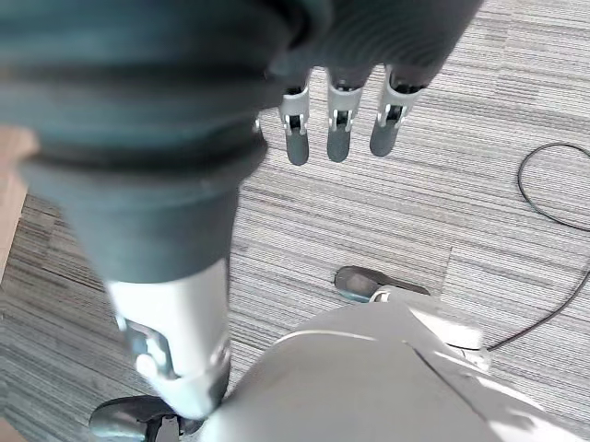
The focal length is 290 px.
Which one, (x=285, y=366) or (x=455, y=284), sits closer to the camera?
(x=285, y=366)

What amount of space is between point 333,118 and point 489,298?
1.748 ft

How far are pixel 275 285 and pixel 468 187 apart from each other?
41.3 centimetres

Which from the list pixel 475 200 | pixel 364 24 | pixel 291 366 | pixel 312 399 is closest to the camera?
pixel 364 24

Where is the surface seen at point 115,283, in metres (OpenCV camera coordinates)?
(-0.036, 0.011, 0.064)

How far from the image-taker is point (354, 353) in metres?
0.12

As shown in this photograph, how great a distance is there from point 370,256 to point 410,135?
0.25 m

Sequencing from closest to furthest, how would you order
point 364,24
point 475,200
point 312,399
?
point 364,24, point 312,399, point 475,200

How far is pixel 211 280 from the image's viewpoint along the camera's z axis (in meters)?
0.07

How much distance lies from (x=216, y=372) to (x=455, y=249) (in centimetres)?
57.0

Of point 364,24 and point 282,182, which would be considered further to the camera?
point 282,182

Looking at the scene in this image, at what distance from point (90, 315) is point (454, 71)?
0.91 m

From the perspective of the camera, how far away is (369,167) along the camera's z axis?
57.5cm

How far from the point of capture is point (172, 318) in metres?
0.07

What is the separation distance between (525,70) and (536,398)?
594 mm

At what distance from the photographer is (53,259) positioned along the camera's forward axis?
26.94 inches

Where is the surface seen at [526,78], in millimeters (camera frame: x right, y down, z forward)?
(453, -289, 533)

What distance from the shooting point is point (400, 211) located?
0.56 meters

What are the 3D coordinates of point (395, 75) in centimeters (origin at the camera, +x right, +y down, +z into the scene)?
(4.7, -6.5, 11.8)

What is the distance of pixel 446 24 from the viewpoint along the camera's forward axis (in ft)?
0.23

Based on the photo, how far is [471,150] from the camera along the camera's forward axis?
544mm

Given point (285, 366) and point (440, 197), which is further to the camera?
point (440, 197)

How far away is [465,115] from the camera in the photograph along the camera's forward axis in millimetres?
549
